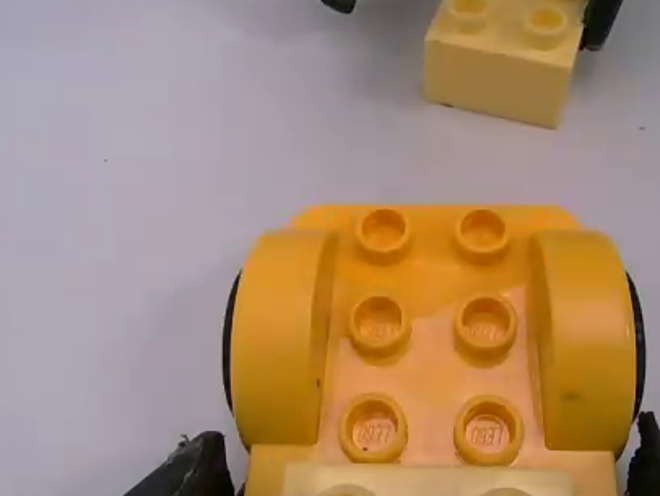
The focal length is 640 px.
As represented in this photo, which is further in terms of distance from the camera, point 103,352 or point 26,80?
point 26,80

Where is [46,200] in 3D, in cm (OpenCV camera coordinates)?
(-6.1, -1.0, 14.7)

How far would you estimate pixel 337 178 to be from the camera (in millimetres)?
140

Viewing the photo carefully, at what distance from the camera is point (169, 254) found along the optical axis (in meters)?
0.135

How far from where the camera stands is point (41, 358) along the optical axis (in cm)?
12.7

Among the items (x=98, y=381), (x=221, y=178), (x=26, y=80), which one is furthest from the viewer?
(x=26, y=80)

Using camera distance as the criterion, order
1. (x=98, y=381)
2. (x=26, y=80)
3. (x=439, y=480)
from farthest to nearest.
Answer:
(x=26, y=80), (x=98, y=381), (x=439, y=480)

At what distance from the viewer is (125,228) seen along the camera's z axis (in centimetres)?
14.0

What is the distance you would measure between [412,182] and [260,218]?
0.108 feet

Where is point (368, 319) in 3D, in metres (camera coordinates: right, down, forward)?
(0.006, 0.011, 0.097)

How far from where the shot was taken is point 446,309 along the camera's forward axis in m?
0.097

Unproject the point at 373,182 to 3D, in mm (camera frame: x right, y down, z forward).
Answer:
(10, -14, 138)

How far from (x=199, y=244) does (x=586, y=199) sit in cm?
8.1

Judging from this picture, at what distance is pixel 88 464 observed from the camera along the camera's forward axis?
0.376 feet

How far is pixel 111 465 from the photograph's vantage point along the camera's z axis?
11.4 cm

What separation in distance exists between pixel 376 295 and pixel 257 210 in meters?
0.050

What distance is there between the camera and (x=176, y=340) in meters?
0.125

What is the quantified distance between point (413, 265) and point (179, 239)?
0.057 meters

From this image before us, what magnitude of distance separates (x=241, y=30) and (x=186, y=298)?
7.8 centimetres

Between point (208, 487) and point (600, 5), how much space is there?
4.59 inches

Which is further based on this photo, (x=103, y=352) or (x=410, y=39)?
(x=410, y=39)

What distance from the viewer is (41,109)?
0.162m

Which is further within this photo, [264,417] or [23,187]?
[23,187]
